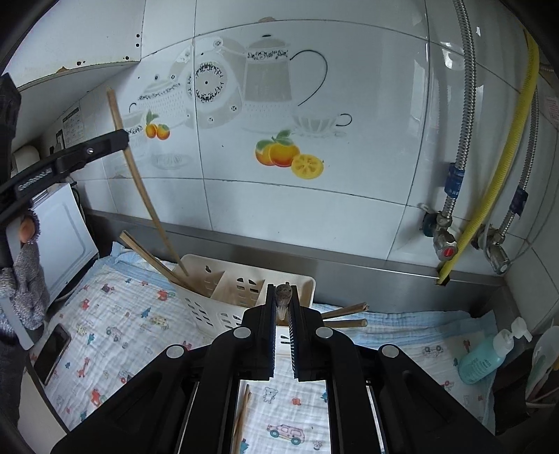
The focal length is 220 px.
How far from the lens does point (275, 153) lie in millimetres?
289

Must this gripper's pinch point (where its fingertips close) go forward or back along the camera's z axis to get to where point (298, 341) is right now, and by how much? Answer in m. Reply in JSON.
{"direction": "back", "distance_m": 0.058}

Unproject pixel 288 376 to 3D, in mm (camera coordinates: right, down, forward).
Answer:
(15, 219, 288)

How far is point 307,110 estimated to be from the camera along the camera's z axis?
0.242 m

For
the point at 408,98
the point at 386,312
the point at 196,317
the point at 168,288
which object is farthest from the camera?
the point at 168,288

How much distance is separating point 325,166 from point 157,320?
410 mm

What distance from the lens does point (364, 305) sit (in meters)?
0.156

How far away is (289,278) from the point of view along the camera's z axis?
0.922ft

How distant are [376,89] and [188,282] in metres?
0.373

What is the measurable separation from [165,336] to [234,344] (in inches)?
14.28

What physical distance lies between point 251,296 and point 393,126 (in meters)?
0.320

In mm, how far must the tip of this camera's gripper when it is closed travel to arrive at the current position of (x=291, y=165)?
217

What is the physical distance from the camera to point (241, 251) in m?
0.384

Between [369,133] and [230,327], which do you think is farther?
[230,327]

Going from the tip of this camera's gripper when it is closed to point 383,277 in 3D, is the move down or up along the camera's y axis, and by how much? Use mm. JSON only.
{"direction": "down", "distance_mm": 30}

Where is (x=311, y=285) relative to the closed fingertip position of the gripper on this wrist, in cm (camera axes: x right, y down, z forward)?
(4.0, 2.4, 13.7)

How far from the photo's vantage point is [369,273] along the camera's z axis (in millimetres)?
335

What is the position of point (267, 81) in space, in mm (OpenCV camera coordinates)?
(-15, -207, 229)

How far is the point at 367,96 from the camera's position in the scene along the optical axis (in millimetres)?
209

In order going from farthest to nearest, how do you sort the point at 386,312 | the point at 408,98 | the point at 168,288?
the point at 168,288 → the point at 386,312 → the point at 408,98

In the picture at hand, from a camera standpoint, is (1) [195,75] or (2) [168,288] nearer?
(1) [195,75]

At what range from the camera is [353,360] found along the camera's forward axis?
57 millimetres

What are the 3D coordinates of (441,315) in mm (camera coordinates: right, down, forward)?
(341, 163, 335)

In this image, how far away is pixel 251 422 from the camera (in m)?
0.224

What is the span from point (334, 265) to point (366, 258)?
0.192 ft

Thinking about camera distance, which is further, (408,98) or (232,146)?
(232,146)

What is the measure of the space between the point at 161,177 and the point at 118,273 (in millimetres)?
298
